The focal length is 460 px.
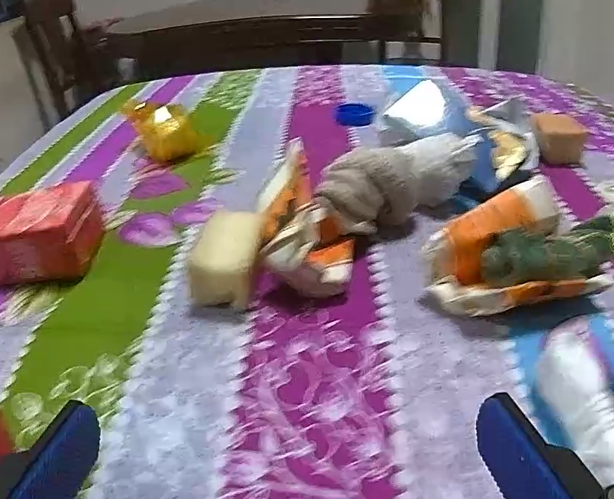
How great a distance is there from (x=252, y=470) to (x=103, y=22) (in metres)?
2.58

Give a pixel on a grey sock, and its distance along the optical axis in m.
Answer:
(384,181), 0.257 m

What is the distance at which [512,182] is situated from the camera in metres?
0.31

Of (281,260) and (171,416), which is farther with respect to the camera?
(281,260)

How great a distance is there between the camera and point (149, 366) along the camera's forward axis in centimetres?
19.3

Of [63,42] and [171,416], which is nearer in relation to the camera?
[171,416]

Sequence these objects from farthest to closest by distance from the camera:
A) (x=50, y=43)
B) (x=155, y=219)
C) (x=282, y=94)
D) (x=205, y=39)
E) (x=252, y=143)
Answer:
(x=50, y=43) > (x=205, y=39) > (x=282, y=94) > (x=252, y=143) > (x=155, y=219)

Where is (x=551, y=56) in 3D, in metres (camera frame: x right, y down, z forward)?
(1.410, -1.131, 2.210)

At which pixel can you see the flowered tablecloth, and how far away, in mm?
[309,382], 184 mm

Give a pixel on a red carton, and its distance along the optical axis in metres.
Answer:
[18, 240], 0.230 metres

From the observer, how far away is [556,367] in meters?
0.15

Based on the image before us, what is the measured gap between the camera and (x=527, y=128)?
13.72 inches

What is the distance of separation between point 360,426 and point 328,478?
0.03 meters

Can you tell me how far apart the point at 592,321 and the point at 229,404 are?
0.18 meters

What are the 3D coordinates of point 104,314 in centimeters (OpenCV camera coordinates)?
(-10.6, 3.3, 22.3)

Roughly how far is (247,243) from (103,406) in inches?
4.04

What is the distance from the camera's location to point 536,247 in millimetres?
205

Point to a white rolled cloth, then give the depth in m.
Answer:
[593, 412], 0.139 m

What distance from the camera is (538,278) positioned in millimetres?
201

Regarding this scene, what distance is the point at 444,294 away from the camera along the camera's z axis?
209 millimetres

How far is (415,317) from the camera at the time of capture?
0.701 feet

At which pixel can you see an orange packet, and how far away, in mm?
[503, 225], 216 mm
